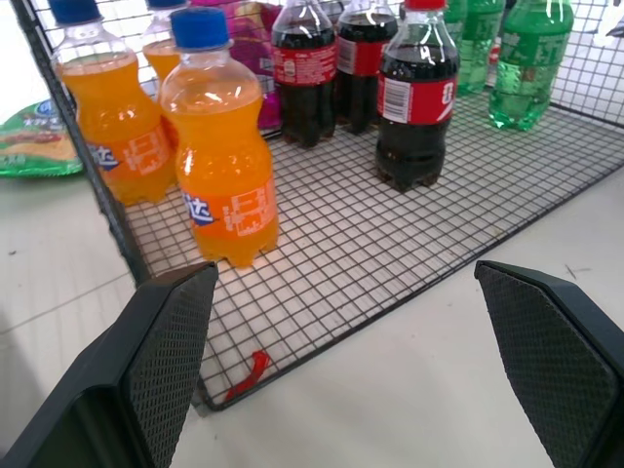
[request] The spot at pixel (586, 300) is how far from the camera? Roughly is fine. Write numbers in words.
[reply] seventy-three millimetres
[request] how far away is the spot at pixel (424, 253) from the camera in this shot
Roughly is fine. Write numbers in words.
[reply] two hundred seventy-eight millimetres
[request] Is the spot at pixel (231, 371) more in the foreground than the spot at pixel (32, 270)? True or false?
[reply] true
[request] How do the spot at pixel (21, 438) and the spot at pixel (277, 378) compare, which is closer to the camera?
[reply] the spot at pixel (21, 438)
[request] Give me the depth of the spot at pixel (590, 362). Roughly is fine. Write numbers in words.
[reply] sixty-two millimetres
